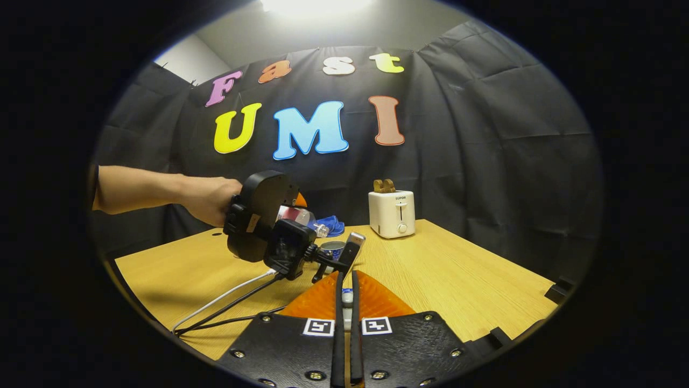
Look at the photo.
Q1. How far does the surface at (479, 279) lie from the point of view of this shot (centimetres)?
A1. 20.0

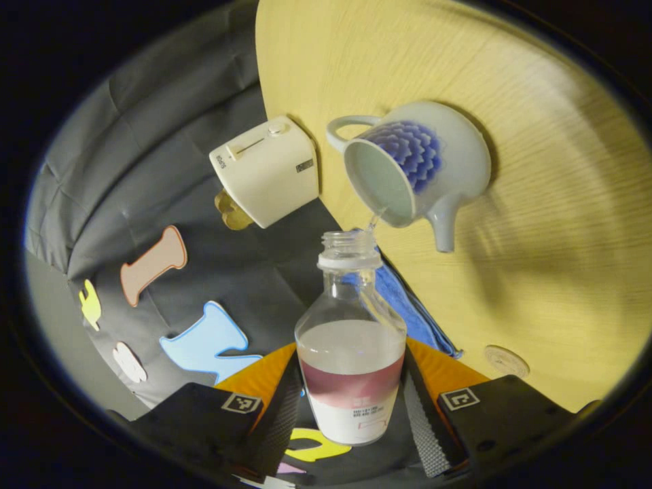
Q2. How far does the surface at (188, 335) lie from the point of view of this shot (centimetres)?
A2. 41.2

